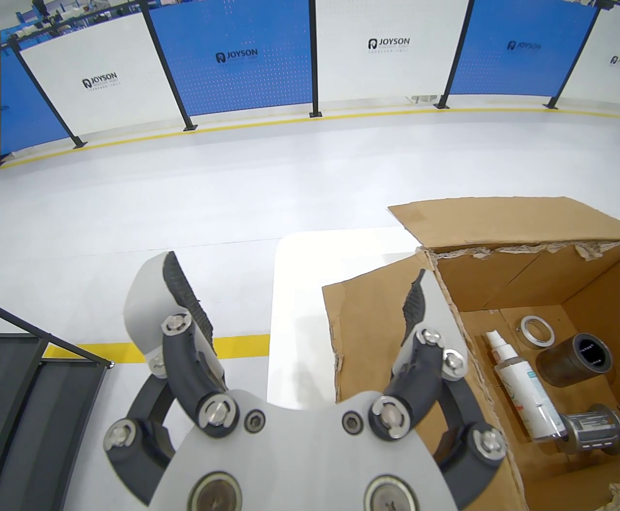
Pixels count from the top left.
How far away does the surface at 462,283 sit from the point where this was shot? Tell me briefly. About 0.29m from the camera.
What's the camera depth reading for the surface at 420,192? Tell me briefly. Somewhere near 1.63m.
Determine whether the surface at 204,177 is positioned at a distance of less than 0.8m from the camera. True or false? false
How far does the camera sit from the surface at 503,38? Answer in a sentence. It's roughly 2.03m from the lens.
what is distance of the surface at 288,127 to the camera
Tell me briefly. Maybe 2.40m.
How far into the scene is the surface at 414,166, counting from the camera? Tell me briefly. Around 1.83m.
Not the pixel distance, the real one: how far is the surface at 420,192 from the surface at 288,127? Tell me briefly. Roughly 1.55m.
